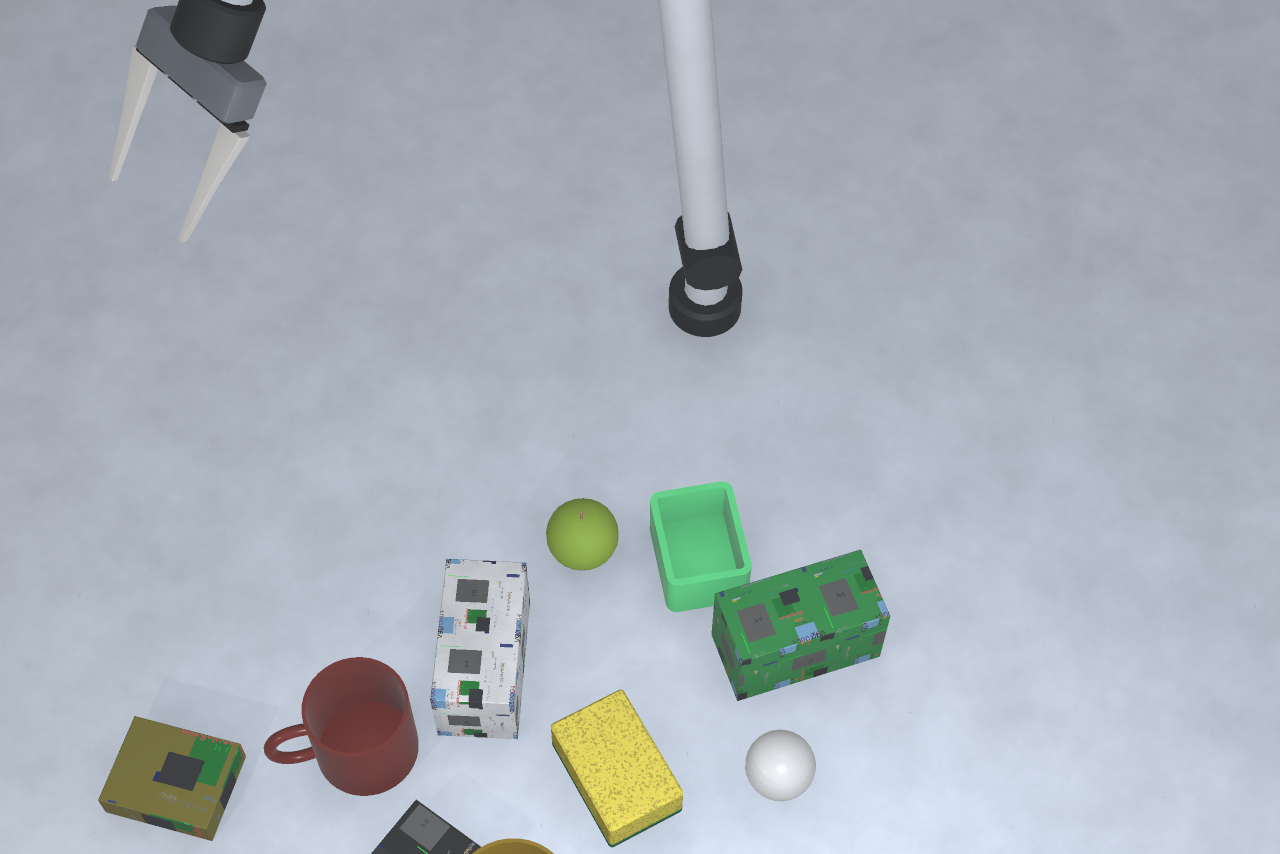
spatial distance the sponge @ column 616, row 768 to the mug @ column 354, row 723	0.23 m.
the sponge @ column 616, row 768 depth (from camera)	1.57 m.
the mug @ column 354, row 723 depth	1.62 m.
